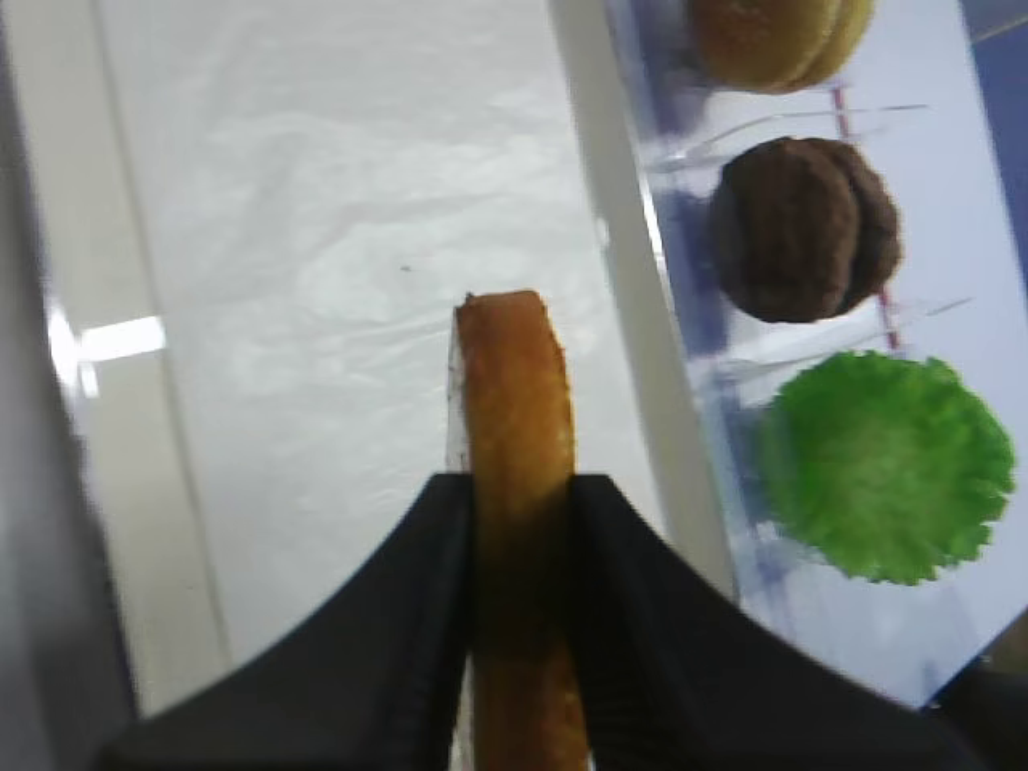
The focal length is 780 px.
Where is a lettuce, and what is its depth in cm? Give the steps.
Position in the image: (887, 465)
Opposite edges: (872, 580), (896, 358)
Size in the image = √((896 - 872)² + (580 - 358)²) = 223 px
Actual size ≈ 11.1 cm
Distance from the camera = focal length × actual size / size in the image = 780 × 11.1 / 223 = 38.8 cm
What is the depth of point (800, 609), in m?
0.43
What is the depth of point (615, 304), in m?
0.38
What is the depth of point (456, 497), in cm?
10.7
